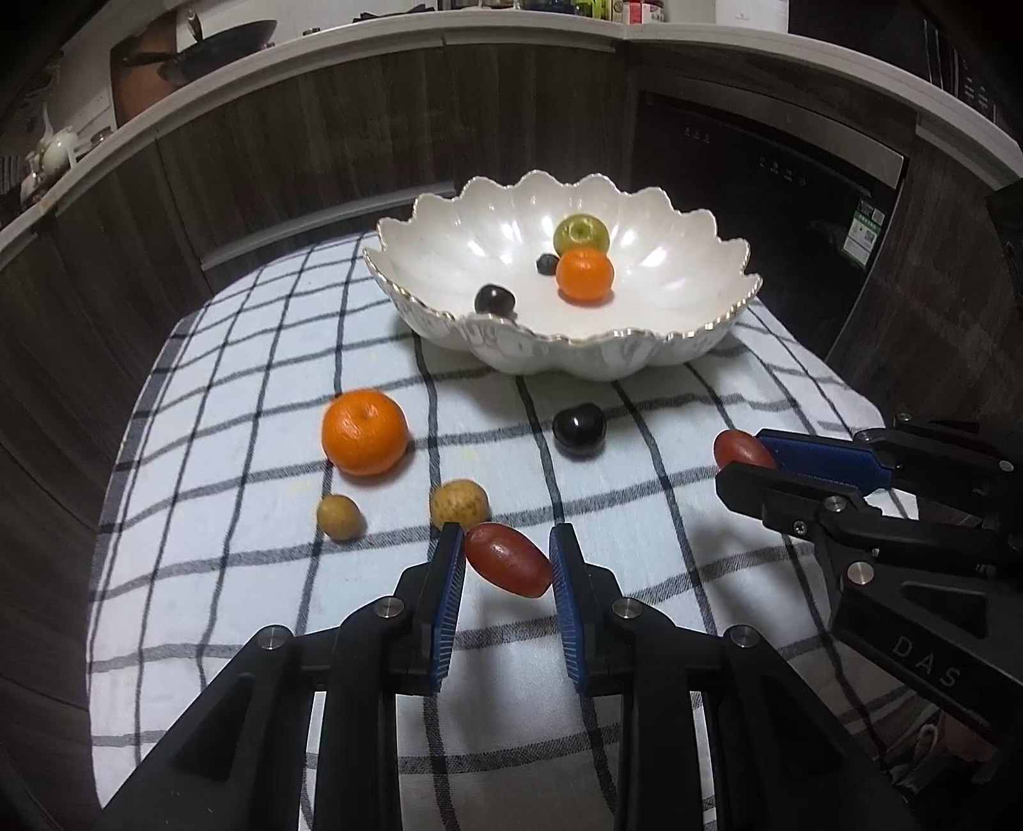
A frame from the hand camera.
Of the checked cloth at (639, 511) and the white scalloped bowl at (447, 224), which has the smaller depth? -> the checked cloth
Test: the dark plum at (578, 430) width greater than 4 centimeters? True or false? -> false
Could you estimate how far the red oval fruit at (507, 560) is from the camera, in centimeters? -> 11.1 centimeters
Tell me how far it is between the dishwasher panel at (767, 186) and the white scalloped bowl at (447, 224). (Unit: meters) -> 0.498 meters
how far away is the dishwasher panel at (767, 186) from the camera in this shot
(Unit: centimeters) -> 40.8 centimeters
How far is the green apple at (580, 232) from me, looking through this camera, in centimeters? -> 28.6 centimeters
